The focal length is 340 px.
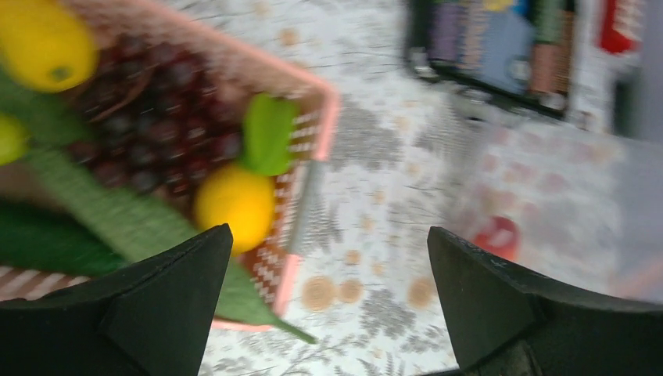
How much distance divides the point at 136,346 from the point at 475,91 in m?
0.443

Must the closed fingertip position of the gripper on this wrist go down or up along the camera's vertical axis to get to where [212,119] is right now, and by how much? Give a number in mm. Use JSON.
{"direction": "up", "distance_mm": 74}

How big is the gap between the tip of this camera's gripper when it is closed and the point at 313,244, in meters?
0.225

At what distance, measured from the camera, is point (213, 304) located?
12.9 cm

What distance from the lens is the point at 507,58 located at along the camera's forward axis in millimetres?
458

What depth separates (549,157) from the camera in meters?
0.549

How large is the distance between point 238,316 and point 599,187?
0.680 meters

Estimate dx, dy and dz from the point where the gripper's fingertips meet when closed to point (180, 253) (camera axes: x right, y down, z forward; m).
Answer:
(-0.046, 0.001, -0.043)

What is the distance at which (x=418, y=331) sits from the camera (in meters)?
0.439

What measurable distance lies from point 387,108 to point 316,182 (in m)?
0.177

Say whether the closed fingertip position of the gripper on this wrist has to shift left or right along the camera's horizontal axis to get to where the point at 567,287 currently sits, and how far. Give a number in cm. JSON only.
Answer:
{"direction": "right", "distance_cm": 6.2}

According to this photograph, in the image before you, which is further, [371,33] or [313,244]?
[371,33]

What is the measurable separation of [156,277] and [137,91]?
191 millimetres

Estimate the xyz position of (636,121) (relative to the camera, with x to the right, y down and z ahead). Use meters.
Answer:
(0.602, -0.138, 0.659)

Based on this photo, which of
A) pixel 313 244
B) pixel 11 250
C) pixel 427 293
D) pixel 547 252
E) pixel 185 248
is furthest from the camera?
pixel 547 252

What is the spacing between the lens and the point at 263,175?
282 mm

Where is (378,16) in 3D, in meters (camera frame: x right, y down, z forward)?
(0.054, -0.209, 0.399)

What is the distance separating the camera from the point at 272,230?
0.981 feet

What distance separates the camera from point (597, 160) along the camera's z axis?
2.005 feet

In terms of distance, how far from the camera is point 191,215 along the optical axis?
282 mm

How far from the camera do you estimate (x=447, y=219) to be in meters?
0.455

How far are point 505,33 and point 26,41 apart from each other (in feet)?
1.653

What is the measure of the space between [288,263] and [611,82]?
71.1cm

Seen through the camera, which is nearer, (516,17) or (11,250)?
(11,250)

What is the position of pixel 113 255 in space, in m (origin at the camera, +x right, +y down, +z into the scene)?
(-0.167, 0.049, 0.254)

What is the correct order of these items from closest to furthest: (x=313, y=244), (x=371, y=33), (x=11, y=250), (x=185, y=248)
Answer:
(x=185, y=248) < (x=11, y=250) < (x=313, y=244) < (x=371, y=33)

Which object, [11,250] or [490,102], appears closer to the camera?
[11,250]
